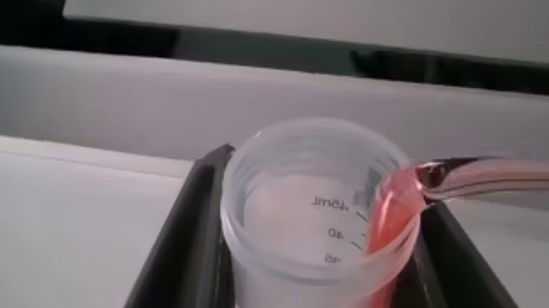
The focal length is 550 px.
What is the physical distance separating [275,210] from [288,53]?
1.429 meters

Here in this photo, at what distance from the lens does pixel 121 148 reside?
1.186 m

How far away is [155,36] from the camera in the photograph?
1.570 m

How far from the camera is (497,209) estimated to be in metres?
0.793

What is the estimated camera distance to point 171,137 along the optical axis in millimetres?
1151

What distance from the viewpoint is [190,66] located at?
1.106m

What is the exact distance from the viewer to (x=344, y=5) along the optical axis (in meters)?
1.462

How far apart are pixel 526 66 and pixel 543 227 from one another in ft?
2.443

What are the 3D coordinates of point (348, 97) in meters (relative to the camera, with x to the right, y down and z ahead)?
(0.136, -0.104, 1.035)

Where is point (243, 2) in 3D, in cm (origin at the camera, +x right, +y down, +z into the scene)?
(-8.5, -40.5, 149.9)

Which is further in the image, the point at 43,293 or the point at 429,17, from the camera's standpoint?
the point at 429,17

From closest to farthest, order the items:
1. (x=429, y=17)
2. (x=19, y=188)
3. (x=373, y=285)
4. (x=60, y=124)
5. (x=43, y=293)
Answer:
(x=373, y=285)
(x=19, y=188)
(x=43, y=293)
(x=60, y=124)
(x=429, y=17)

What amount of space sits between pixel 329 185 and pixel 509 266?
764 millimetres

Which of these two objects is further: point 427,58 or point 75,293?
point 427,58

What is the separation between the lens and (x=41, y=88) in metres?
1.179

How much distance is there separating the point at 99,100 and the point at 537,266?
88.0cm

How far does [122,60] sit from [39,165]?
30.3cm

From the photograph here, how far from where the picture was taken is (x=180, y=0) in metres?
1.525

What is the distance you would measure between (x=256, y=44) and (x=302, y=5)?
0.521 feet

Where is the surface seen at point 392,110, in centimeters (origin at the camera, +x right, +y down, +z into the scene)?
(21.5, -7.8, 102.2)

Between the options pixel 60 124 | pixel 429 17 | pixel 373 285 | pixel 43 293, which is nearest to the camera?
pixel 373 285

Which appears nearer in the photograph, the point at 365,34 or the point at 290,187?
the point at 290,187

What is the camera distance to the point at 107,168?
0.931m
